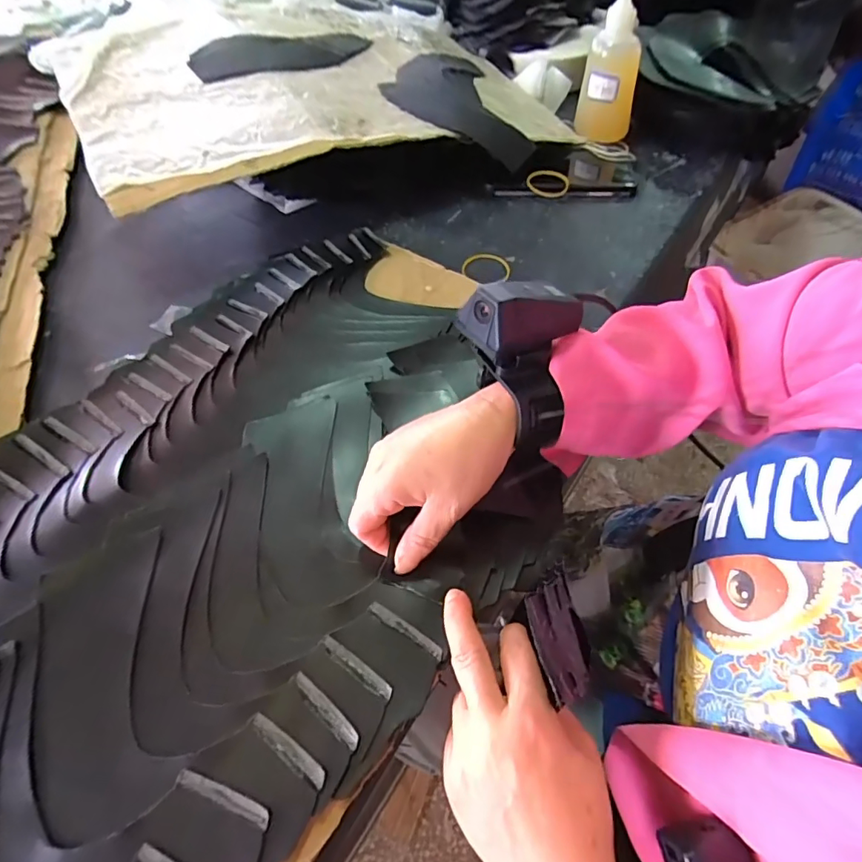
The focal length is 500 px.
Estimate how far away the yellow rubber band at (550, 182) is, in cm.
52.4
